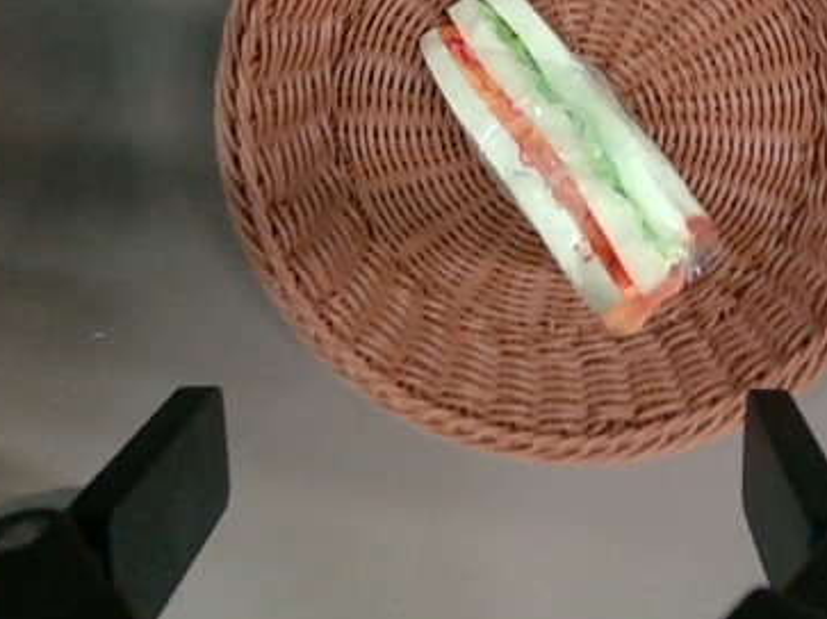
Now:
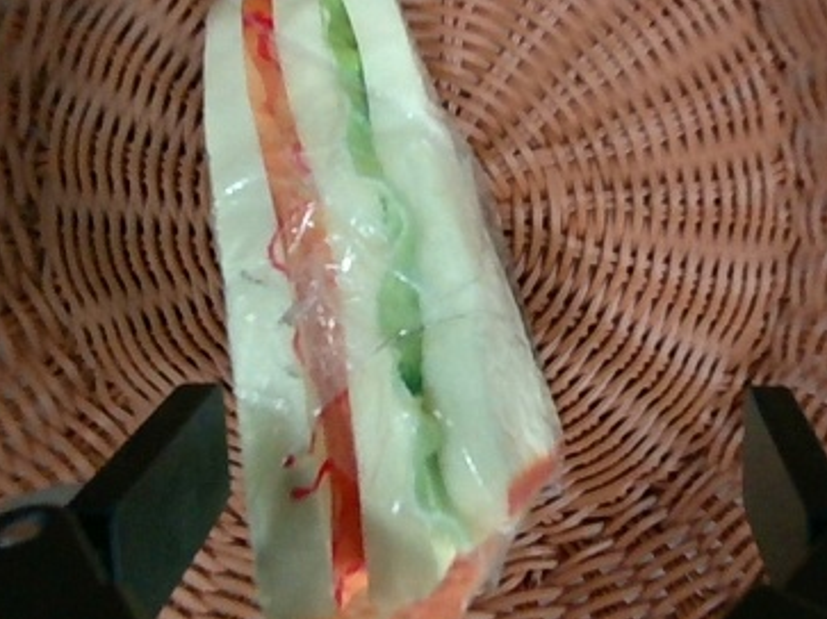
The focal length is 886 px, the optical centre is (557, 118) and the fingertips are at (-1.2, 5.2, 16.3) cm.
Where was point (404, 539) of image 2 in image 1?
[644, 259]
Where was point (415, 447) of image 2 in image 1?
[633, 219]
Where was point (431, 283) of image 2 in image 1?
[610, 143]
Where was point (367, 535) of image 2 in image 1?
[626, 266]
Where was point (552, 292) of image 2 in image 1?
[675, 138]
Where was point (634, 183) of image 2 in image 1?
[701, 55]
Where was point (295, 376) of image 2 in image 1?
[560, 210]
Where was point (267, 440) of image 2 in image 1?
[561, 242]
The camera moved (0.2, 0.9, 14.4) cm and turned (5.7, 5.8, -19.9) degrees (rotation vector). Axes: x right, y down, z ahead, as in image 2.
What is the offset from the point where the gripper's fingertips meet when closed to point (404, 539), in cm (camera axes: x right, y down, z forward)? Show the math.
Same point in image 1: (644, 259)
Lens distortion: small
Without the rotation = (644, 259) rotated by (-5.7, -5.8, 19.9) degrees = (487, 355)
Shift in y = 355 - 539 = -184 px
Pixels from centre = 355 - 118 = 237 px
Depth = (focal length * move down - pixels from centre * move ahead) / shift = (886 * 0.9 - 237 * 14.4) / (-184) = (797.4 - 3412.8) / (-184) = -2615.4 / (-184) = 14.2 cm
Right of the camera = (x - centre x) * depth / focal length = (404 - 557) * 14.2 / 886 = -2.5 cm
Down from the camera = (y - centre y) * depth / focal length = (539 - 118) * 14.2 / 886 = 6.7 cm
Offset = (right, down, depth) - fingertips = (-2.5, 6.7, 14.2) - (-1.2, 5.2, 16.3) = (-1.3, 1.5, -2.1) cm
Between the fingers? maybe
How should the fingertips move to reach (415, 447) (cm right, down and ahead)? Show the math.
Same point in image 1: (633, 219)
Lens distortion: small
Without the rotation = (633, 219) rotated by (-5.7, -5.8, 19.9) degrees = (491, 312)
Shift in y = 312 - 447 = -135 px
Pixels from centre = 312 - 118 = 194 px
Depth = (focal length * move down - pixels from centre * move ahead) / shift = (886 * 0.9 - 194 * 14.4) / (-135) = (797.4 - 2793.6) / (-135) = -1996.2 / (-135) = 14.8 cm
Right of the camera = (x - centre x) * depth / focal length = (415 - 557) * 14.8 / 886 = -2.4 cm
Down from the camera = (y - centre y) * depth / focal length = (447 - 118) * 14.8 / 886 = 5.5 cm
Offset = (right, down, depth) - fingertips = (-2.4, 5.5, 14.8) - (-1.2, 5.2, 16.3) = (-1.2, 0.3, -1.5) cm
Between the fingers? yes
